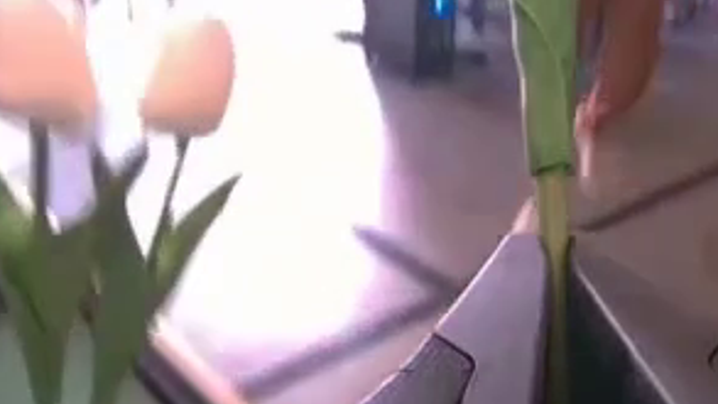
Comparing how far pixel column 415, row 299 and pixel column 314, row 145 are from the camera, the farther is pixel column 314, row 145.
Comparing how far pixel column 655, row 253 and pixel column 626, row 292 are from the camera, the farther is pixel column 655, row 253.
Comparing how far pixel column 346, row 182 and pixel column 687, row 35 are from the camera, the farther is pixel column 687, row 35.
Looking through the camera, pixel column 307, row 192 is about 273cm away.
